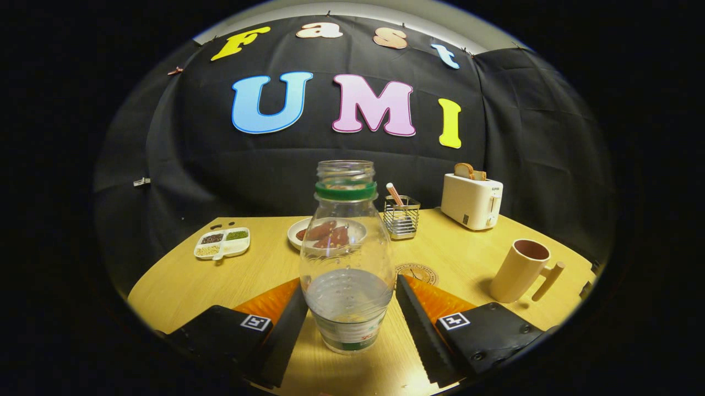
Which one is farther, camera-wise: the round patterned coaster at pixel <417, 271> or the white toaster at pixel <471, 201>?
white toaster

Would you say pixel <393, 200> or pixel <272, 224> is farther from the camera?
pixel <272, 224>

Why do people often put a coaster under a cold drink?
It keeps moisture from the glass from marking the table.

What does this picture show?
A gripper holds a clear plastic bottle over a wooden table set with a toaster, a mug, a plate of food and a divided dish, in front of a black curtain with colourful letters.

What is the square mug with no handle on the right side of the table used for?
The mug on the right is actually round and does have a handle, and mugs are used for drinking.

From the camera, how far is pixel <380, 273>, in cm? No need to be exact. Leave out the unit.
10

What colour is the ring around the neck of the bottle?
Green

